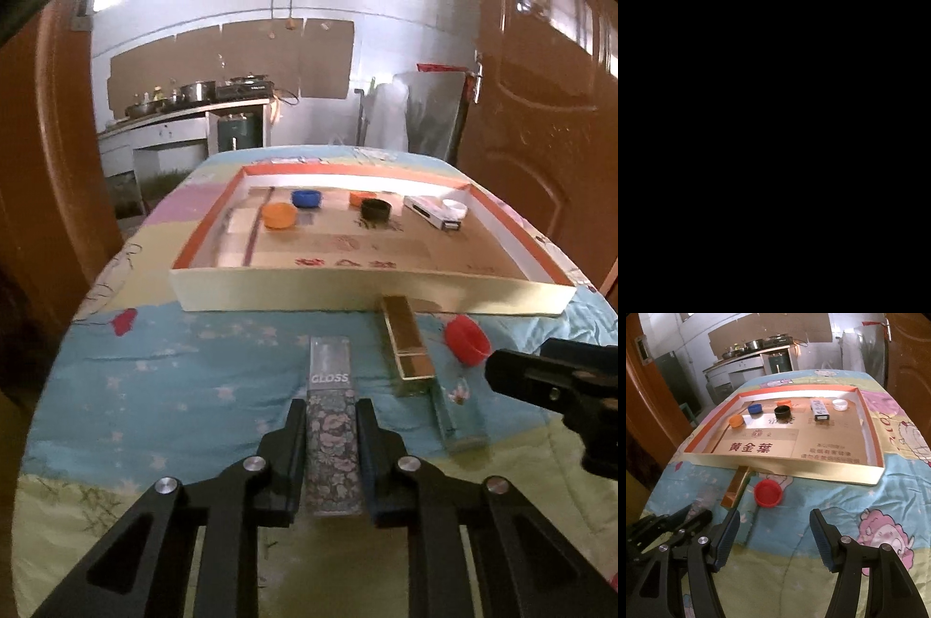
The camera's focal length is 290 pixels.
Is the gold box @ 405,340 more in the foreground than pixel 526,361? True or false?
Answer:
false
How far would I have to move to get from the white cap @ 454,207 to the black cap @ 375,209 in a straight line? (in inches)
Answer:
4.5 in
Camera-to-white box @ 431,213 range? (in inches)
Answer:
10.4 in
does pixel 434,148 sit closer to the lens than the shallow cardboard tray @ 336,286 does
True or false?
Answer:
false
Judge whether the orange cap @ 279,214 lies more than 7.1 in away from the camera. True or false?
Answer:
true
